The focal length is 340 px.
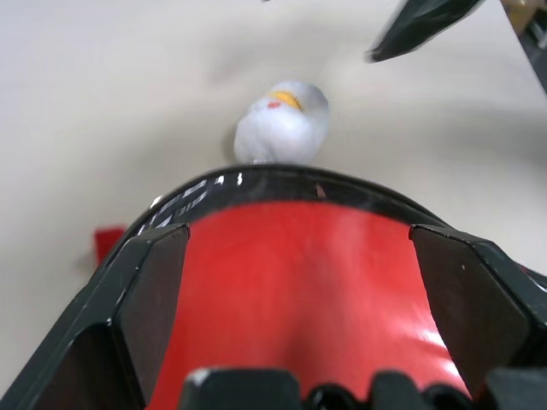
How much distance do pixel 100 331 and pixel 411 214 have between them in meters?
0.168

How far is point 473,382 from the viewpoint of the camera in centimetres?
7.1

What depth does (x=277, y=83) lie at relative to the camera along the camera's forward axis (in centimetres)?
26.6

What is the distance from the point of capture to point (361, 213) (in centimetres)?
18.7

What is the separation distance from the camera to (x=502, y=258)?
71 mm

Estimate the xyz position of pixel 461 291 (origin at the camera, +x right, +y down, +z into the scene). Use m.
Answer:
(0.044, 0.020, 0.077)

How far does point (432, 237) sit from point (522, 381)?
0.046 metres

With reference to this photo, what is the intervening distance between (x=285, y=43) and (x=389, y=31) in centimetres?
18.7

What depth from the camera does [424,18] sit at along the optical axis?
0.440 feet

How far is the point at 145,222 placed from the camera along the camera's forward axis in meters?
0.152

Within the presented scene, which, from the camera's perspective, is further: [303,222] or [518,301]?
[303,222]

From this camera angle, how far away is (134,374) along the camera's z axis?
6.3 cm

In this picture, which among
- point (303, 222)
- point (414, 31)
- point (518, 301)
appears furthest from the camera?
point (303, 222)

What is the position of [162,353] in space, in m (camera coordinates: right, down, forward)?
(-0.025, 0.033, 0.076)

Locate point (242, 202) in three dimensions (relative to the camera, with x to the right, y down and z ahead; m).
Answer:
(-0.016, -0.003, 0.174)

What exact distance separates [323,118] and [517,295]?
0.158m

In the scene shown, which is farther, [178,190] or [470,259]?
[178,190]

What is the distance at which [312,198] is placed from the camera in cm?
18.7

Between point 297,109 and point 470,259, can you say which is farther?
point 297,109

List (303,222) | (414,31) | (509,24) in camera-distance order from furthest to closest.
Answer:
(509,24)
(303,222)
(414,31)

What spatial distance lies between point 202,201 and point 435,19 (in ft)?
0.416

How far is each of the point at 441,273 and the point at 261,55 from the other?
0.258m

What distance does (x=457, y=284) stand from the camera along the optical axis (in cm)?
7.8
